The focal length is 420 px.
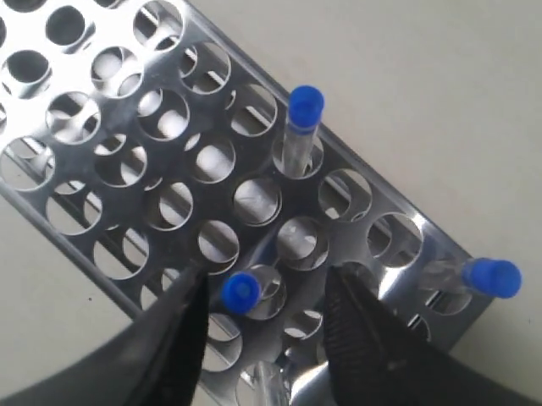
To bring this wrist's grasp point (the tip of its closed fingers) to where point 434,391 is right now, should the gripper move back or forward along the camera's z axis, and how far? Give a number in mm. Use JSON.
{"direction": "back", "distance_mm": 57}

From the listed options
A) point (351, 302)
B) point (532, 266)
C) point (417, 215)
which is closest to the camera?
point (351, 302)

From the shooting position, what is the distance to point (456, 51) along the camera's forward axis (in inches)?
10.49

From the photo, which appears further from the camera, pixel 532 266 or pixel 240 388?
pixel 532 266

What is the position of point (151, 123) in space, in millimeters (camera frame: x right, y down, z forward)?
(-50, -26, 175)

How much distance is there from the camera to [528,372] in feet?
0.817

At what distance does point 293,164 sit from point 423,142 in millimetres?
126

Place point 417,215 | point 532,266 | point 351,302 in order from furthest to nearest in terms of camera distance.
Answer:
point 532,266 → point 417,215 → point 351,302

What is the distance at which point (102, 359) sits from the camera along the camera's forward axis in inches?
2.80

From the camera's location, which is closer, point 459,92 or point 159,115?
point 159,115

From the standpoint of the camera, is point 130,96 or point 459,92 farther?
point 459,92

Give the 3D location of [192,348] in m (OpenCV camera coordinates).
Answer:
(-0.018, 0.038, 0.099)

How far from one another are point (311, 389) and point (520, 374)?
0.525ft

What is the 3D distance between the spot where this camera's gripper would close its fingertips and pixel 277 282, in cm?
5.0

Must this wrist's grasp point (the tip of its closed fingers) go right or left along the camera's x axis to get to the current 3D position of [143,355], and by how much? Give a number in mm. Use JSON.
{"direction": "left", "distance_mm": 21}

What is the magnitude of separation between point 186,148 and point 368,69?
146 millimetres

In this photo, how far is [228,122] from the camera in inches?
6.81

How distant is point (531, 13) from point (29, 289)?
35.4 centimetres

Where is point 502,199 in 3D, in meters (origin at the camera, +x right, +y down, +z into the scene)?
(0.143, 0.008, 0.258)

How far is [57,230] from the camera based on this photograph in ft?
0.548

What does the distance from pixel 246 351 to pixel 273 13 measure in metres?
0.203

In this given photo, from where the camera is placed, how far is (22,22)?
176mm

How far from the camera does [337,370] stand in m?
0.104

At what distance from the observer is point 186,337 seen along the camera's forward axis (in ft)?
0.302

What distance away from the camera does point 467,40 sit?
0.267 m

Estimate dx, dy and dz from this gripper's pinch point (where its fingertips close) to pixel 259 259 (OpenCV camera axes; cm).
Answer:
(-0.4, -0.2, 4.9)

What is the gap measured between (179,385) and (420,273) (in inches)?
4.39
